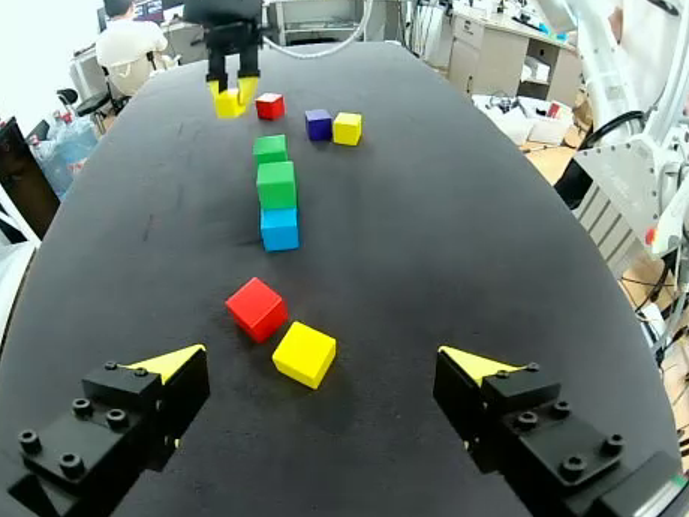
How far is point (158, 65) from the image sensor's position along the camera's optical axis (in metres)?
1.528

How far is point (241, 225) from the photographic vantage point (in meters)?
0.298

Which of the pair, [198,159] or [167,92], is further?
[167,92]

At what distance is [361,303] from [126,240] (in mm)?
255

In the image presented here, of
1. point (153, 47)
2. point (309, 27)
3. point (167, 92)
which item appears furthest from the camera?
point (309, 27)

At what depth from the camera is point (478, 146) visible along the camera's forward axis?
39.8 cm

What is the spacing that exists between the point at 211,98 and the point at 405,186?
0.408m

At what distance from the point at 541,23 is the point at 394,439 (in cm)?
302.5

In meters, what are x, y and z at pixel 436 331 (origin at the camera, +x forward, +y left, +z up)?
(0.236, -0.072, -0.058)

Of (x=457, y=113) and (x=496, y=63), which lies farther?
(x=496, y=63)

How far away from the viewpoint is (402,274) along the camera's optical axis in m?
0.268

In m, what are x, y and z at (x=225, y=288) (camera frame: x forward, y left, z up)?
(0.254, 0.100, -0.026)

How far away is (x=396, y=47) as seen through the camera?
69.5cm

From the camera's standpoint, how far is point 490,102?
1.743m

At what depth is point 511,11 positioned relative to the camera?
196.0cm

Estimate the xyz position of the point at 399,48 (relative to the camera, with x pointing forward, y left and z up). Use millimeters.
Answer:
(683, -154, 541)

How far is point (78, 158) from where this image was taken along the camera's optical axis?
1396 mm

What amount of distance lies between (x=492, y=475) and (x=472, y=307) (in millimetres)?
139

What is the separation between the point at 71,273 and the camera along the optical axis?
0.816ft

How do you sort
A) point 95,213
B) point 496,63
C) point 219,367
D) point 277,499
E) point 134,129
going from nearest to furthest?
point 277,499 < point 219,367 < point 95,213 < point 134,129 < point 496,63

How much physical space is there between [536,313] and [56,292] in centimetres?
48.0

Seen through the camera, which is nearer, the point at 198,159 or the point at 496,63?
the point at 198,159

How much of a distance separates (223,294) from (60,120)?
7.205 ft
